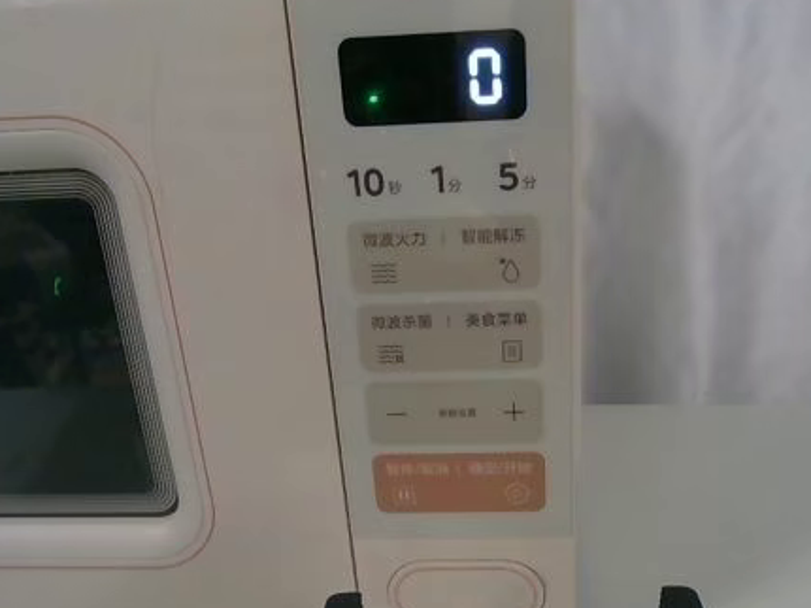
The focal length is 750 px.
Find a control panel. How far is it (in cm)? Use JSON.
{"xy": [468, 593], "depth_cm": 27.3}
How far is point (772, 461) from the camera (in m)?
0.436
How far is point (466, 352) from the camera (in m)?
0.239
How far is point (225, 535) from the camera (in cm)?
27.0
